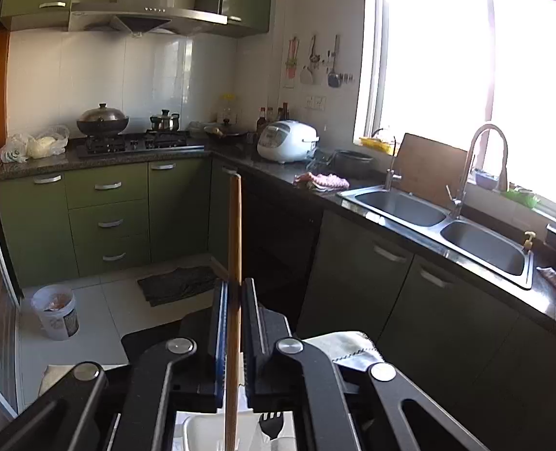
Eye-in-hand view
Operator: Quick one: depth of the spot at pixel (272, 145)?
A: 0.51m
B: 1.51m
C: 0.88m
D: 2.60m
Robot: B
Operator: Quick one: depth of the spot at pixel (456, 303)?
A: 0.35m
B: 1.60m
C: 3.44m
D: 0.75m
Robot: D
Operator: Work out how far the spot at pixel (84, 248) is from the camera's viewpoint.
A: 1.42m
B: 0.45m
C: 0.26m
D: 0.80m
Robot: A
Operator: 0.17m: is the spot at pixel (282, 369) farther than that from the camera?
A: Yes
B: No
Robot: B
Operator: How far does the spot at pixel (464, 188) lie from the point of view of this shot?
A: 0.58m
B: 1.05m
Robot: B
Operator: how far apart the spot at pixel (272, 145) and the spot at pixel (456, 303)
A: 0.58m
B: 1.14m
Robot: B
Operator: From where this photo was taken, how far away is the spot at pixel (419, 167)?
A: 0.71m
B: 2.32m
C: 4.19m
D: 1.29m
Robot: D
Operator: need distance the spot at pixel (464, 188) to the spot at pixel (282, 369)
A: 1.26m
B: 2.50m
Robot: A
